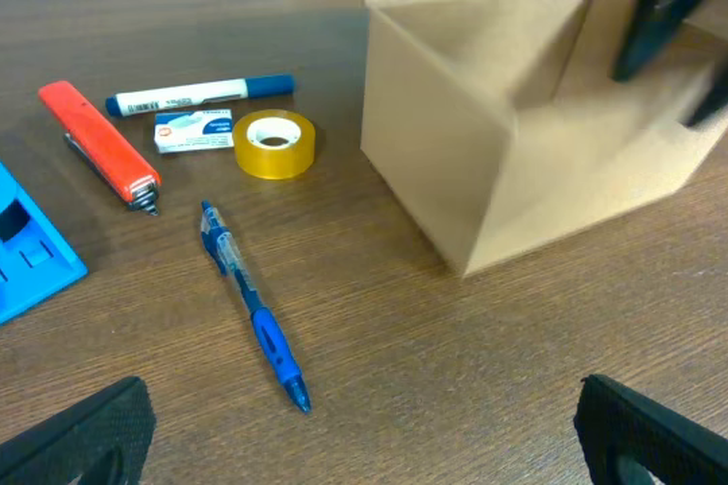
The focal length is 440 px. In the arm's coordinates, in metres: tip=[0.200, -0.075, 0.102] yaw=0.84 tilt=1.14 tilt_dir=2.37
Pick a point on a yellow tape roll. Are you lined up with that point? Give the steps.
Yellow tape roll: at (275, 134)
Spot straight below the gripper: below the image
Gap right in the image ≈ -0.058 m
Gap up in the image ≈ 0.226 m
Image right, in the arm's axes = (cos(yaw), sin(yaw)) = (cos(0.84), sin(0.84)) = (0.667, 0.745)
Image up, in the arm's axes = (-sin(yaw), cos(yaw)) = (-0.745, 0.667)
Move = gap right × image right + gap up × image up = -0.058 × (0.667, 0.745) + 0.226 × (-0.745, 0.667) = (-0.207, 0.108) m
Goal = tip + move = (0.200, -0.075) + (-0.207, 0.108) = (-0.007, 0.033) m
Distance to move = √((-0.207)² + 0.108²) = 0.233 m
Lined up (within 0.02 m)? 0.233 ≥ 0.02, so no
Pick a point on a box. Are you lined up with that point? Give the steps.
Box: at (521, 148)
Spot straight below the gripper: below the image
Gap right in the image ≈ 0.070 m
Gap up in the image ≈ 0.121 m
Image right, in the arm's axes = (cos(yaw), sin(yaw)) = (cos(0.84), sin(0.84)) = (0.667, 0.745)
Image up, in the arm's axes = (-sin(yaw), cos(yaw)) = (-0.745, 0.667)
Move = gap right × image right + gap up × image up = 0.070 × (0.667, 0.745) + 0.121 × (-0.745, 0.667) = (-0.043, 0.133) m
Goal = tip + move = (0.200, -0.075) + (-0.043, 0.133) = (0.157, 0.058) m
Distance to move = √((-0.043)² + 0.133²) = 0.140 m
Lined up (within 0.02 m)? 0.140 ≥ 0.02, so no
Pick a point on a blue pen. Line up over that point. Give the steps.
Blue pen: at (217, 240)
Spot straight below the gripper: below the image
Gap right in the image ≈ -0.077 m
Gap up in the image ≈ 0.125 m
Image right, in the arm's axes = (cos(yaw), sin(yaw)) = (cos(0.84), sin(0.84)) = (0.667, 0.745)
Image up, in the arm's axes = (-sin(yaw), cos(yaw)) = (-0.745, 0.667)
Move = gap right × image right + gap up × image up = -0.077 × (0.667, 0.745) + 0.125 × (-0.745, 0.667) = (-0.144, 0.026) m
Goal = tip + move = (0.200, -0.075) + (-0.144, 0.026) = (0.056, -0.049) m
Distance to move = √((-0.144)² + 0.026²) = 0.146 m
Lined up before the move (within 0.02 m)? 0.146 ≥ 0.02, so no
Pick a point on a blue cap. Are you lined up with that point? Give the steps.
Blue cap: at (275, 85)
Spot straight below the gripper: below the image
Gap right in the image ≈ -0.066 m
Gap up in the image ≈ 0.285 m
Image right, in the arm's axes = (cos(yaw), sin(yaw)) = (cos(0.84), sin(0.84)) = (0.667, 0.745)
Image up, in the arm's axes = (-sin(yaw), cos(yaw)) = (-0.745, 0.667)
Move = gap right × image right + gap up × image up = -0.066 × (0.667, 0.745) + 0.285 × (-0.745, 0.667) = (-0.256, 0.141) m
Goal = tip + move = (0.200, -0.075) + (-0.256, 0.141) = (-0.056, 0.066) m
Distance to move = √((-0.256)² + 0.141²) = 0.292 m
Lined up (within 0.02 m)? 0.292 ≥ 0.02, so no
